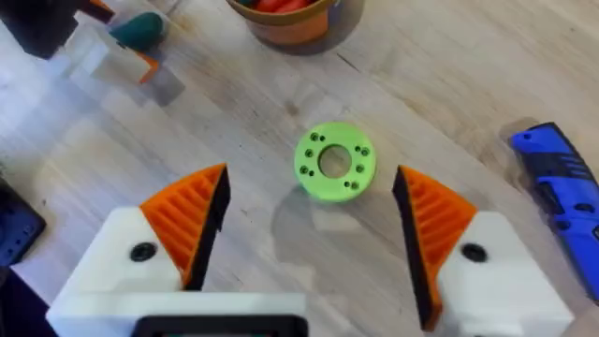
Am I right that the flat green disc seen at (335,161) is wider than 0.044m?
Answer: yes
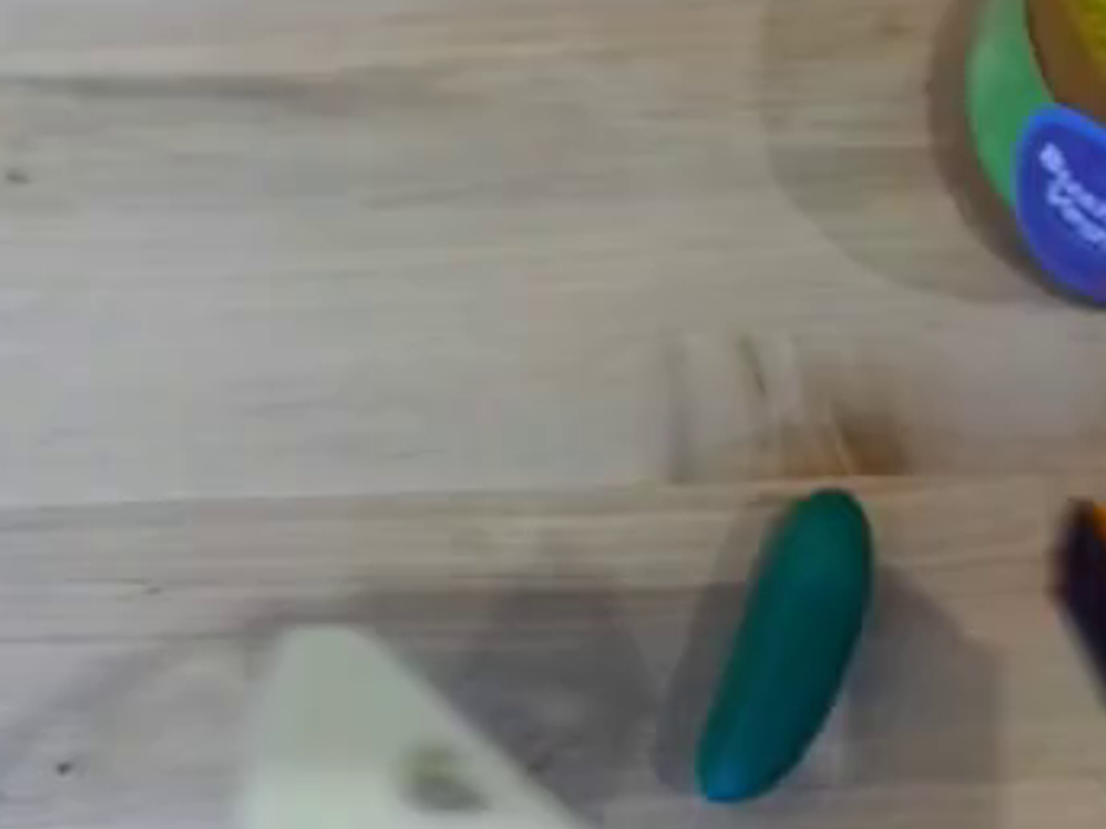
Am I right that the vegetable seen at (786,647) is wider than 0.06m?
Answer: no
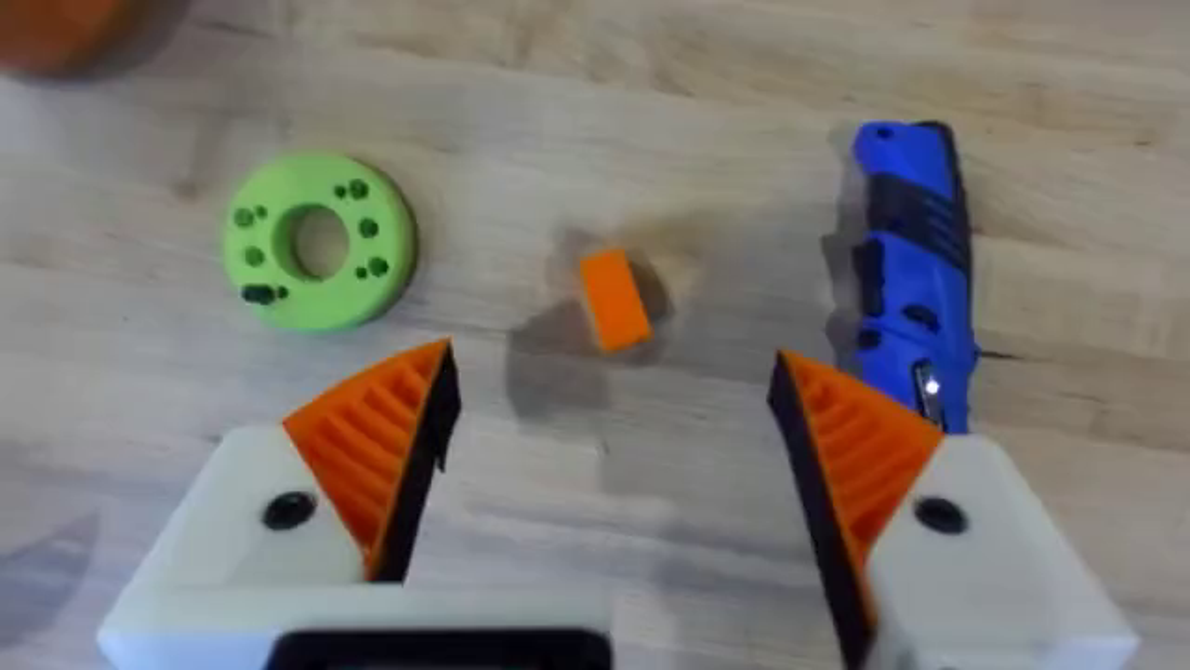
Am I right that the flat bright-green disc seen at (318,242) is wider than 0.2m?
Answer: no
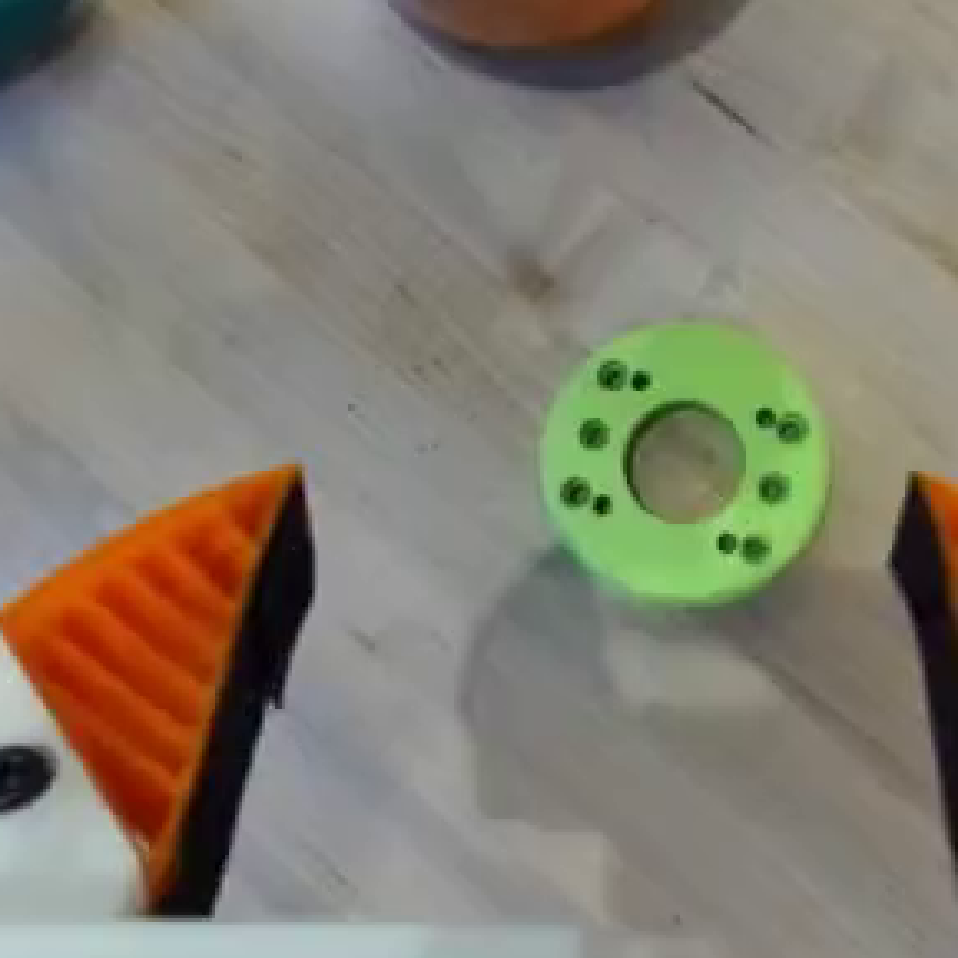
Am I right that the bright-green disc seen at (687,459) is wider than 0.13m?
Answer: no
